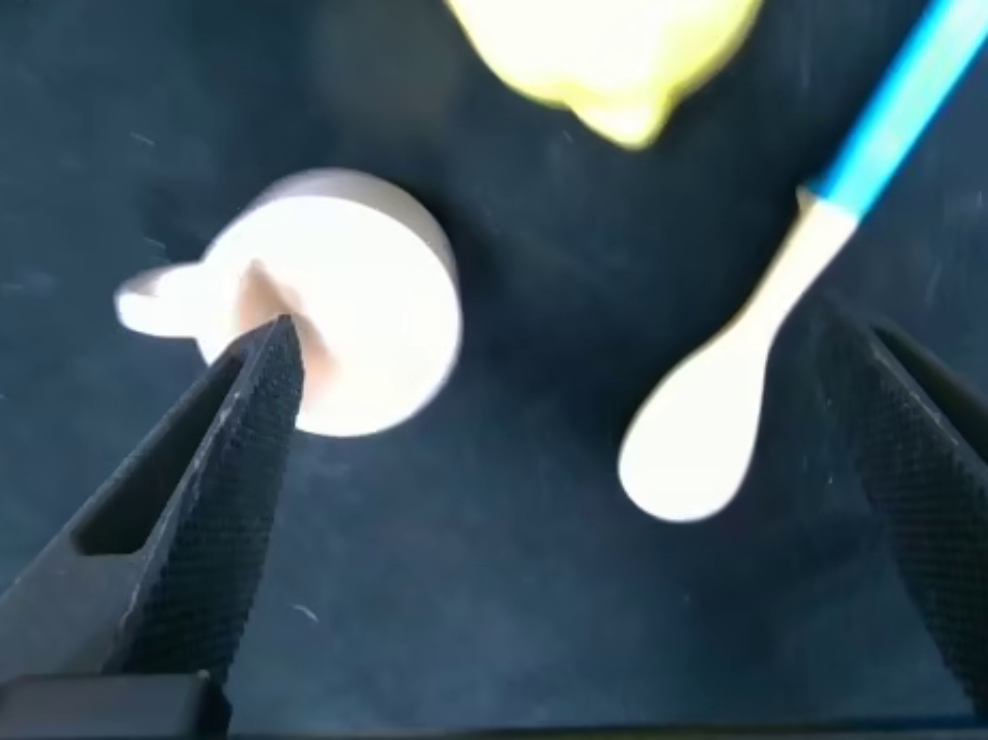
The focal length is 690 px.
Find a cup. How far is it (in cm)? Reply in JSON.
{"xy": [332, 300], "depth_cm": 15.2}
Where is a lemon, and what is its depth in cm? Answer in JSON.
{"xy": [604, 35], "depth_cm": 11.8}
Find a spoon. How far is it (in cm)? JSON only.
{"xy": [728, 398], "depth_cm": 20.7}
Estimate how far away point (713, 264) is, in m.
0.19
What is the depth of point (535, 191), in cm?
17.9
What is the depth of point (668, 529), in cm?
23.1
